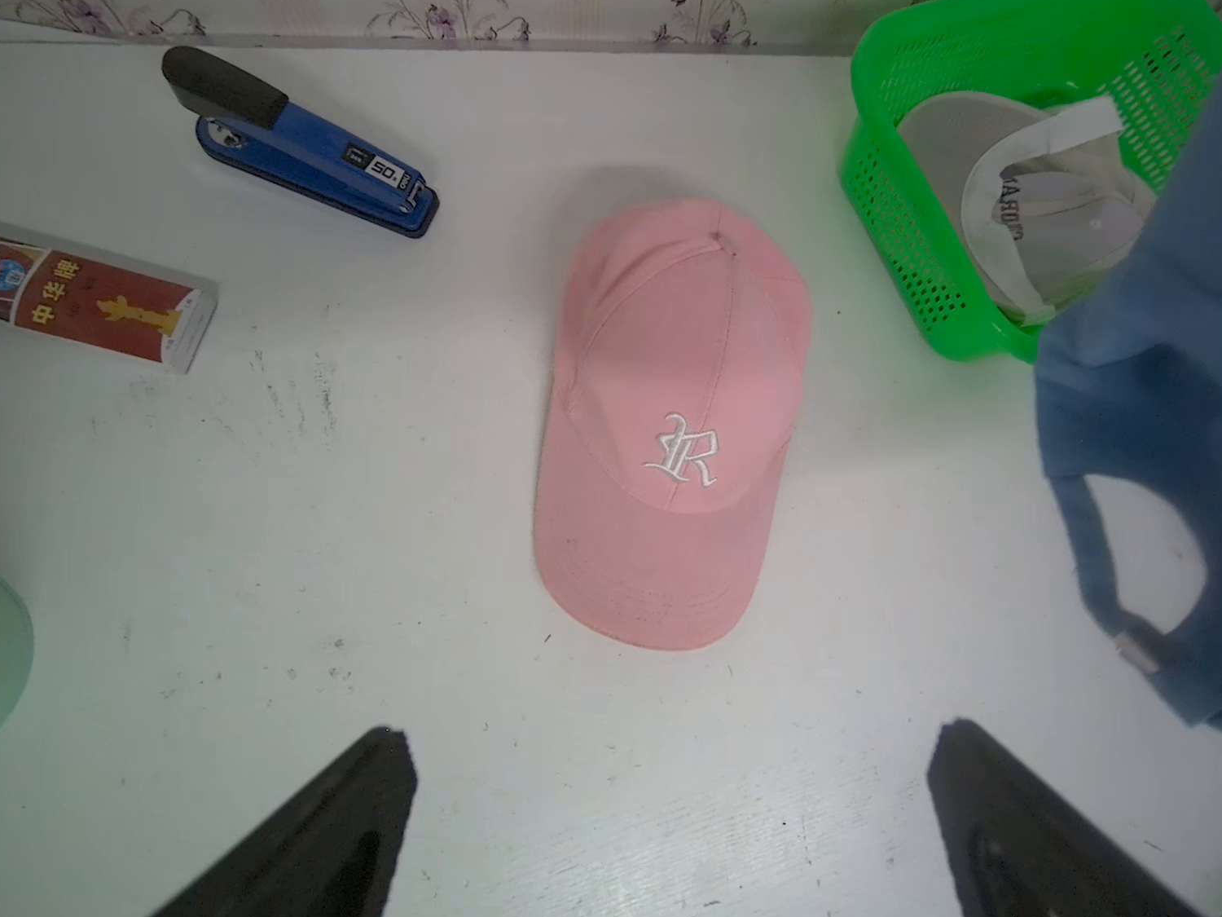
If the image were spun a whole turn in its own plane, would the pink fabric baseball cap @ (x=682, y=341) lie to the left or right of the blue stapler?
Right
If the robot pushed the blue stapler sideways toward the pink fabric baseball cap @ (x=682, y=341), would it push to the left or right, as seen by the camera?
Right
